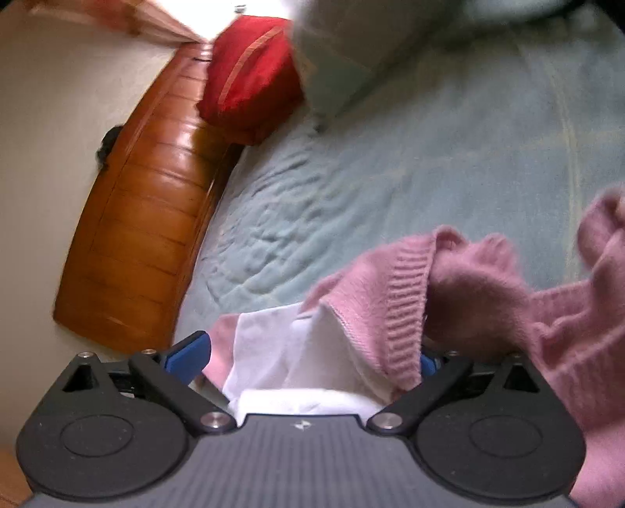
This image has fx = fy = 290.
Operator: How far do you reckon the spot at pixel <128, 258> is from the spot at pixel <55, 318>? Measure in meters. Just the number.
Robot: 0.445
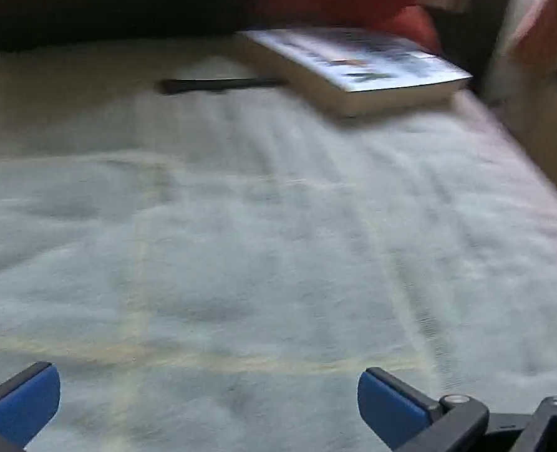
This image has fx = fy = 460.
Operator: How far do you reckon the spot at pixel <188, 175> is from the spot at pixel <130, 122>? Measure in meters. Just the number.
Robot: 0.085
